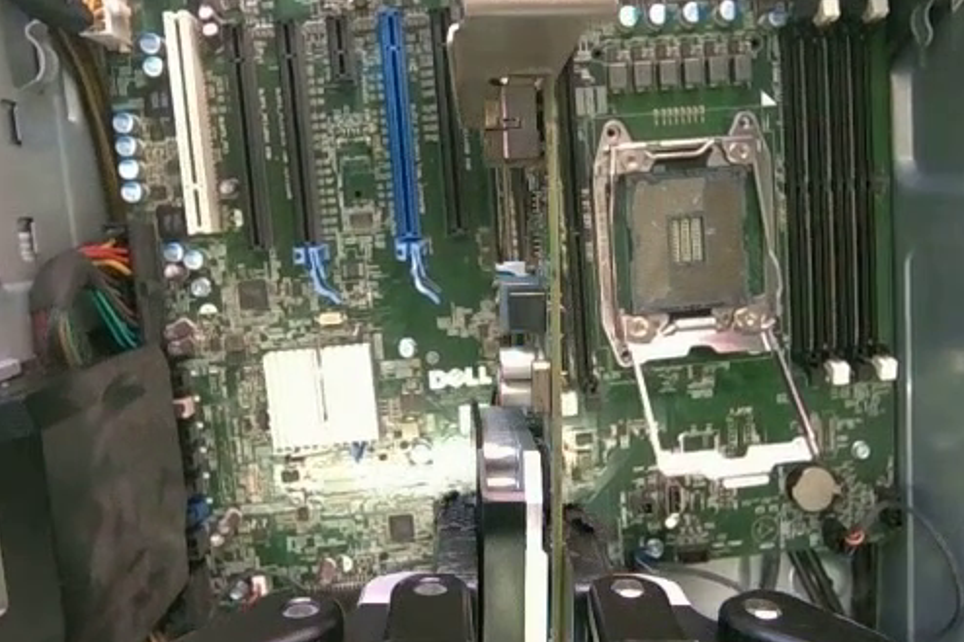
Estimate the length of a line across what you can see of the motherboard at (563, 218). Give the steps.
Physical span: about 31.0 cm
Endpoints: (138, 269), (888, 180)
Span in the image = sqrt((888 - 138)^2 + (269 - 180)^2) = 755 px
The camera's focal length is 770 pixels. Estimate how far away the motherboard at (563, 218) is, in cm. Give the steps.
Depth = focal length * physical span / span in the image = 770 * 31.0 / 755 = 31.6 cm
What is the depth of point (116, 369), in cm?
25.4
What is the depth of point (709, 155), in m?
0.320
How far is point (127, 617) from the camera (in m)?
0.250
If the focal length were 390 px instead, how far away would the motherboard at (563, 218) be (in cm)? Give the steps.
Depth = focal length * physical span / span in the image = 390 * 31.0 / 755 = 16.0 cm
